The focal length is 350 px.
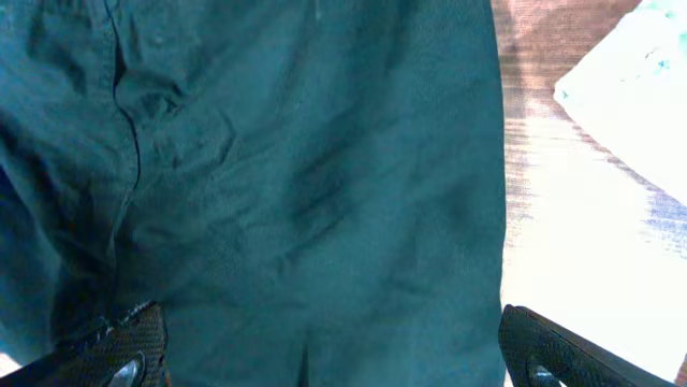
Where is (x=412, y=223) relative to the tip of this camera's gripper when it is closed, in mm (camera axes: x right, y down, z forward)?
(41, -18, 101)

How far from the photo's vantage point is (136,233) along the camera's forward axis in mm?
260

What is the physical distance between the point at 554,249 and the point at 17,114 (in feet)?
1.187

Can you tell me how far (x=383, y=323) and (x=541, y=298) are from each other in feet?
0.301

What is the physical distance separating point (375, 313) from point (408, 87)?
5.43 inches

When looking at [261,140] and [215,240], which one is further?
[215,240]

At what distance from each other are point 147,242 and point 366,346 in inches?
6.97

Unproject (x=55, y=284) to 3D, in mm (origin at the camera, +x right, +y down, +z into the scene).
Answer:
(-229, 74, 277)

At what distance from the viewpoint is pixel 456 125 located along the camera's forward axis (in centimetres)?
17.3

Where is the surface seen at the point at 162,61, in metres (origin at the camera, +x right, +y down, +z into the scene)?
(-0.108, -0.079, 0.211)

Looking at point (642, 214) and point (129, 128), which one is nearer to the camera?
point (642, 214)

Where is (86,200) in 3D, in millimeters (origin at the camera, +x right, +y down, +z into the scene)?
(-194, 6, 263)

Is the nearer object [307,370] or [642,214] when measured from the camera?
[642,214]

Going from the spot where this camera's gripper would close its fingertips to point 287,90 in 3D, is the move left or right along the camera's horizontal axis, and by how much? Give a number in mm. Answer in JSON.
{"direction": "left", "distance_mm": 29}

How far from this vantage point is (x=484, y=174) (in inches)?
6.93

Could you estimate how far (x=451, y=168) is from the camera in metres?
0.181

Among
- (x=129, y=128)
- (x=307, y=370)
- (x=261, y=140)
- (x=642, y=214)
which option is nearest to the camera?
(x=642, y=214)

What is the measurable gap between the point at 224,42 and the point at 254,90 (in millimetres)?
32

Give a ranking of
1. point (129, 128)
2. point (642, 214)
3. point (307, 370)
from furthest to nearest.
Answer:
point (307, 370)
point (129, 128)
point (642, 214)

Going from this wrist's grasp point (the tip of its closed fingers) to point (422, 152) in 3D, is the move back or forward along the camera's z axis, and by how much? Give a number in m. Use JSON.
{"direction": "forward", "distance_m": 0.088}

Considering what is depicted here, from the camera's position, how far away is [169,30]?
205 mm

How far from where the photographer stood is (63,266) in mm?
273

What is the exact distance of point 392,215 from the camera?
0.196 m

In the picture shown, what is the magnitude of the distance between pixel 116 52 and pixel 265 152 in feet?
0.386

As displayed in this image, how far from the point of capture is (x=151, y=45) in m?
0.210

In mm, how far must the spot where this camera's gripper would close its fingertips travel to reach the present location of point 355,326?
145

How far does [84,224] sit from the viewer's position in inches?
10.55
